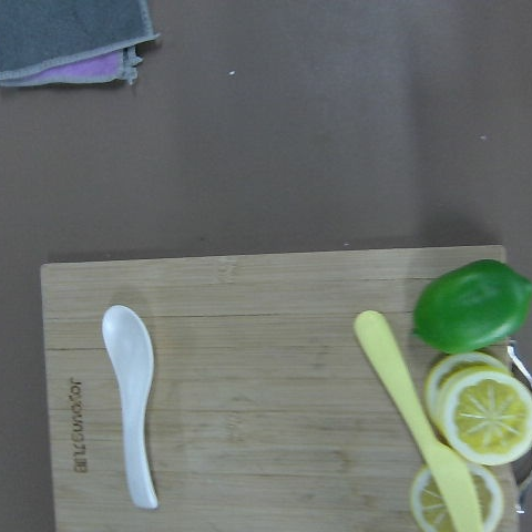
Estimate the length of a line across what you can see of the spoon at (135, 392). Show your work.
True size: about 14.6 cm
Edge pixels: (121, 306), (155, 507)
Size in pixels = sqrt((155 - 121)^2 + (507 - 306)^2) = 204 px
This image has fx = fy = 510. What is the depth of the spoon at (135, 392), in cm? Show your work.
Depth = focal length * true size / size in pixels = 510 * 14.6 / 204 = 36.5 cm
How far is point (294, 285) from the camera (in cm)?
35.2
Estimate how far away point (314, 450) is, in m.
0.352
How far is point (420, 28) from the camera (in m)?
0.351
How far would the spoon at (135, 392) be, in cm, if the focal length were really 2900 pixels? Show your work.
Depth = focal length * true size / size in pixels = 2900 * 14.6 / 204 = 207.5 cm
